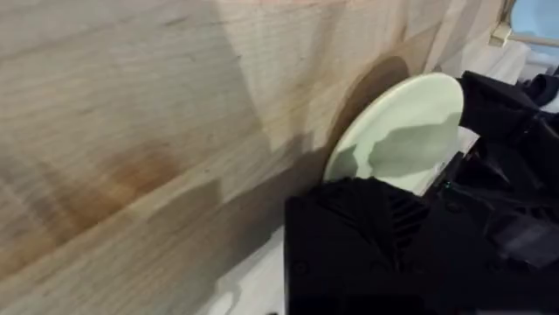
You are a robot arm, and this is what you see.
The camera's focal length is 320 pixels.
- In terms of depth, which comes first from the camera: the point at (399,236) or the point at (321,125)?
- The point at (399,236).
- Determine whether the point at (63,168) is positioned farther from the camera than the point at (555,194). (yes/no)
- No.
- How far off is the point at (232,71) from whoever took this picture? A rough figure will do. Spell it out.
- Eleven centimetres.
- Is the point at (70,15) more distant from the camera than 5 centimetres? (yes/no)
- Yes.
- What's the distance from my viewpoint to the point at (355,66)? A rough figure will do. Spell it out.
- Seventeen centimetres.
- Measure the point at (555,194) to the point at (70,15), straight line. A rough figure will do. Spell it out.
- Twenty-nine centimetres.
